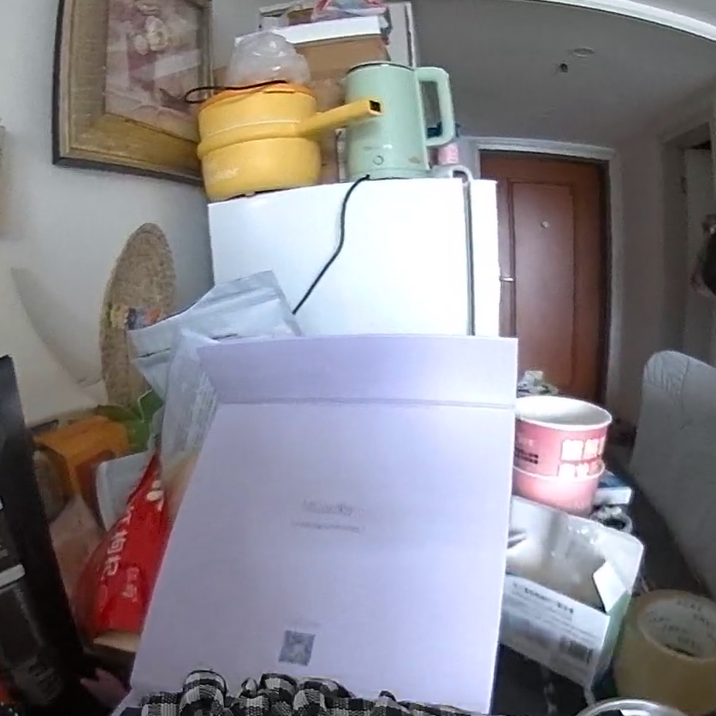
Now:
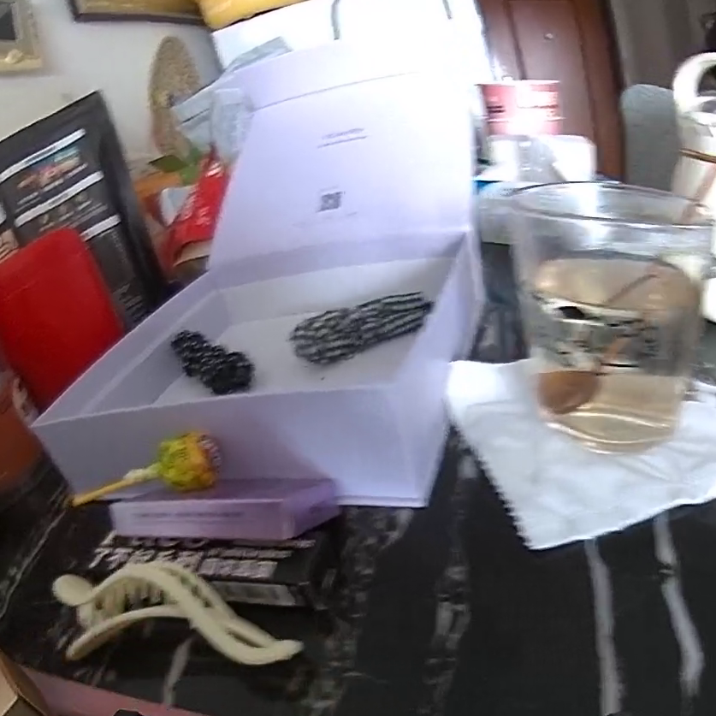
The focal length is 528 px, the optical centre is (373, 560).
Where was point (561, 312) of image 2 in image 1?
out of view
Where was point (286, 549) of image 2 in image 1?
out of view
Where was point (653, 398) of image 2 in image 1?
out of view
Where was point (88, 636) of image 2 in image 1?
out of view
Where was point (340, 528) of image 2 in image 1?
out of view
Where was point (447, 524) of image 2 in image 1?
out of view
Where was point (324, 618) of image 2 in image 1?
out of view
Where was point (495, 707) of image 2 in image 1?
out of view
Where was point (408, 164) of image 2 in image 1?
[411, 612]
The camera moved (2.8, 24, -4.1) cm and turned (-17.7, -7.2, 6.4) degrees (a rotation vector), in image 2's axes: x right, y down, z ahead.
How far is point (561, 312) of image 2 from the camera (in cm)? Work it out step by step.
Match in image 1: out of view, so can't triangulate
Estimated depth ~ 17.2 cm
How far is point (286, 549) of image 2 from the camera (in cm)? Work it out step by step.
Match in image 1: out of view, so can't triangulate
Estimated depth ~ 19.1 cm
